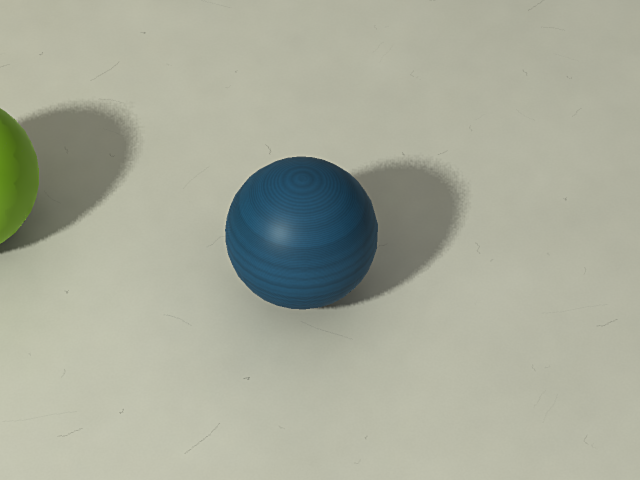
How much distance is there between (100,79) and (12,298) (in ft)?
0.42

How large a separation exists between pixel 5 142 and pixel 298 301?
125mm

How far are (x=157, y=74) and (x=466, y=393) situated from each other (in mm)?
214

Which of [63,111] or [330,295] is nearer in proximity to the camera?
[330,295]

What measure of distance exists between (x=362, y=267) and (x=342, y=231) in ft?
0.06

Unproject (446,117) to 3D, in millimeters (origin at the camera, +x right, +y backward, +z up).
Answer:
(54, -653, 53)

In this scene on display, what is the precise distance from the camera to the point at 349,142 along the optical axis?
0.64 meters

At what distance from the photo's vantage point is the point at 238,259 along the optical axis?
1.810 feet

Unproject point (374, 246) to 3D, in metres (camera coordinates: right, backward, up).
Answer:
(0.020, -0.558, -0.002)

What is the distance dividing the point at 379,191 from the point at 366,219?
72mm

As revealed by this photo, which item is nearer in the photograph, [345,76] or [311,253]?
[311,253]

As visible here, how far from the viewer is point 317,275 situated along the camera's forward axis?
54.2cm

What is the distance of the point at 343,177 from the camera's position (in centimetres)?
55.3

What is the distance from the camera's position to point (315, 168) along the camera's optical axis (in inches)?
21.65

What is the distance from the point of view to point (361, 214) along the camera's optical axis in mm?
549

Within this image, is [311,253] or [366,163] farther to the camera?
[366,163]

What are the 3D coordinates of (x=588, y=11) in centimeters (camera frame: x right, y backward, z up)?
(12.4, -70.5, 10.6)

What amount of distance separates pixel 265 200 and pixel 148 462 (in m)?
0.10

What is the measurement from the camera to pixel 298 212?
0.54 metres

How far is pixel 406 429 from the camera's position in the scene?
1.771 feet

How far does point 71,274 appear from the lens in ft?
1.93
